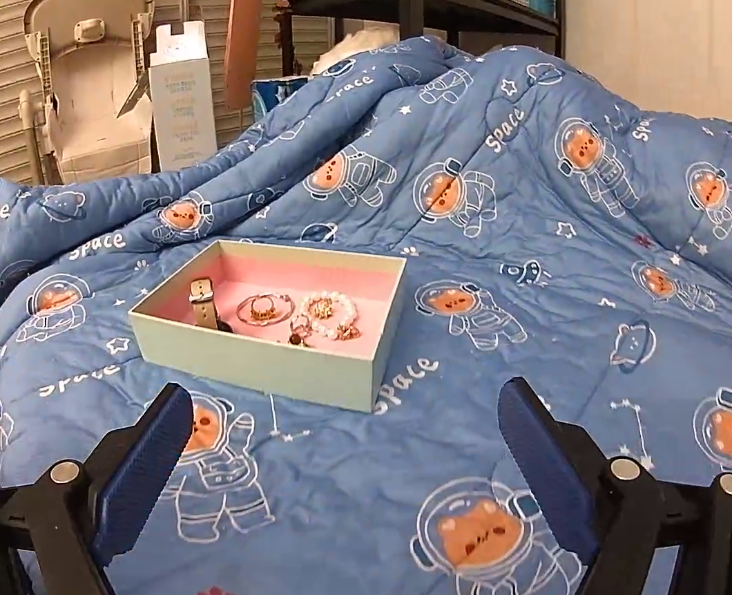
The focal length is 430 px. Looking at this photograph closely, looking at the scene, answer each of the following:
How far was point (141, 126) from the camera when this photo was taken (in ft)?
3.902

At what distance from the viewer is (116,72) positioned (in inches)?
44.67

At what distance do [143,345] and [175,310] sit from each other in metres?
0.057

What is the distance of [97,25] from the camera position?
952 mm

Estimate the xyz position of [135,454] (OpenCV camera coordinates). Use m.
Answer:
(-0.047, 0.033, 0.074)

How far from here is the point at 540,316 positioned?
0.377 m

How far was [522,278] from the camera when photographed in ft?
1.461

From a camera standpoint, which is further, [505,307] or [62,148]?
[62,148]

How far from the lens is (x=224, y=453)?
243mm

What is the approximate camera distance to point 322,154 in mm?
556

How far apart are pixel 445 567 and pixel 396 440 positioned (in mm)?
92

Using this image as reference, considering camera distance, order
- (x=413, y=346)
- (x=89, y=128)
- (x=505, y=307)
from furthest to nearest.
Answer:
(x=89, y=128) → (x=505, y=307) → (x=413, y=346)

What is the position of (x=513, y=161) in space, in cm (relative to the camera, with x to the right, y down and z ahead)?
(18.4, -16.6, 48.4)

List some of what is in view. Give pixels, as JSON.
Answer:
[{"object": "thin gold bangle", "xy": [264, 311]}]

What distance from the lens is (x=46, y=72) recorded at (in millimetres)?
921

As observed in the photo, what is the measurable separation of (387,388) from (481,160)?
1.043 feet

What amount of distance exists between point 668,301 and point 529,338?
8.06 inches

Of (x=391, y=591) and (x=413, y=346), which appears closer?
(x=391, y=591)
